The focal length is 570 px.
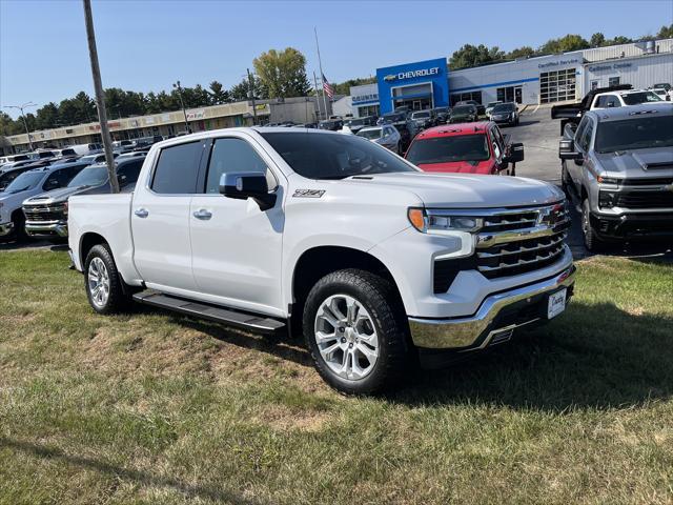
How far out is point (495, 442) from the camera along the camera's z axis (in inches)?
123

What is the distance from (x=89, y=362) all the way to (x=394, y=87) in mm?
63947

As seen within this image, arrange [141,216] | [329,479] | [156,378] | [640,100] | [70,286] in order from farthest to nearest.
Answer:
[640,100] > [70,286] > [141,216] > [156,378] > [329,479]

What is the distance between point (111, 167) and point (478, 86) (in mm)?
57947

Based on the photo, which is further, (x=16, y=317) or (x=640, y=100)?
(x=640, y=100)

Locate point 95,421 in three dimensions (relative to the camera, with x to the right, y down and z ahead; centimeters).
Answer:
(-160, 112, 374)

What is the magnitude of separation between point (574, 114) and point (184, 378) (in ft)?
54.2

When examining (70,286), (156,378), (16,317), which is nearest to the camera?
(156,378)

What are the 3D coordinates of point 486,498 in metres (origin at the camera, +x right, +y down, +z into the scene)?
(0.71, 1.17, 2.69)

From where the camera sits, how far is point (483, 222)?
3.40 m

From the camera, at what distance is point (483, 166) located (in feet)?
29.7

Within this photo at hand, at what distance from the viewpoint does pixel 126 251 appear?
5.67 meters

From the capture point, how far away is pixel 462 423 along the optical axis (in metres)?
3.34

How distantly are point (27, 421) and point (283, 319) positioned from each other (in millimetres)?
1863

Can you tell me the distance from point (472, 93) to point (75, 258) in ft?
203

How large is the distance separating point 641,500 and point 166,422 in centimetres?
271

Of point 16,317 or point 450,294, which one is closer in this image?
point 450,294

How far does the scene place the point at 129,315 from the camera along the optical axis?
613 centimetres

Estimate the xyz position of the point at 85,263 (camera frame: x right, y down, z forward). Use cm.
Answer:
(-286, 13, 645)

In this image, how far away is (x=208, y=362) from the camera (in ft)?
15.5

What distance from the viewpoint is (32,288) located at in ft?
26.6

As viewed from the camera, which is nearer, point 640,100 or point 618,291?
point 618,291

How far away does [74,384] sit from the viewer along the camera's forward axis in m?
4.43
